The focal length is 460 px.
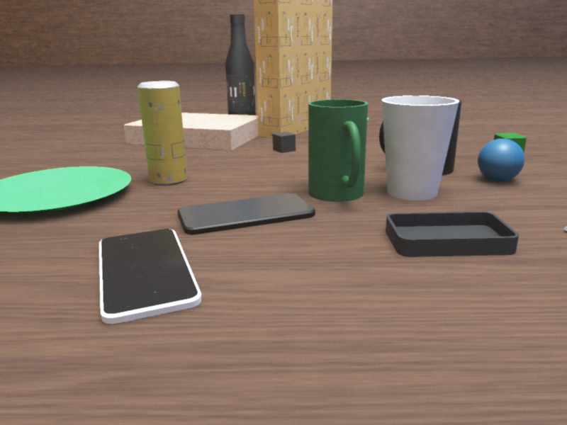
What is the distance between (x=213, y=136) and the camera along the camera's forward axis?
822mm

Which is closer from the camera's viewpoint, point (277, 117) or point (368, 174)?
point (368, 174)

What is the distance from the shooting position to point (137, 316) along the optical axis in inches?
12.96

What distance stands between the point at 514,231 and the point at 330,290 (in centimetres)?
18.9

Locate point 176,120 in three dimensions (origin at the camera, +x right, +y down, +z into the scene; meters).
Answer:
(-0.141, -0.121, 0.609)

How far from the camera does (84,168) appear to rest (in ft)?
2.195

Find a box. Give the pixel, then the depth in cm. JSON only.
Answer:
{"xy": [206, 131], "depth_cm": 82.3}

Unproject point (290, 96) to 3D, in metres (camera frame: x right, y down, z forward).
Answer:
(0.013, -0.226, 0.905)

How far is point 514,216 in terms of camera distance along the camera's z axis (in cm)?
50.6

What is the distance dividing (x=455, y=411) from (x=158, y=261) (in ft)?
0.848

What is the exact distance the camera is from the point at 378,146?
830 millimetres

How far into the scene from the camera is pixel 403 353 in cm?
29.1

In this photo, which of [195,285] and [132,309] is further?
[195,285]

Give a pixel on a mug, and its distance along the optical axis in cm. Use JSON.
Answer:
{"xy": [337, 149], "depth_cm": 53.7}

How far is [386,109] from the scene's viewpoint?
540 mm

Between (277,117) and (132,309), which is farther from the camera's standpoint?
(277,117)

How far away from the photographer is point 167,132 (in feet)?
1.985

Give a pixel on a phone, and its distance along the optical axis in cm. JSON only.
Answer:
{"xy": [243, 213], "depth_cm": 50.5}

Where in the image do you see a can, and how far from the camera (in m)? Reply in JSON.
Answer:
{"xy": [163, 132], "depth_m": 0.603}

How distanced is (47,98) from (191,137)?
106.7 cm

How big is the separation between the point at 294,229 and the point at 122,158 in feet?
1.406
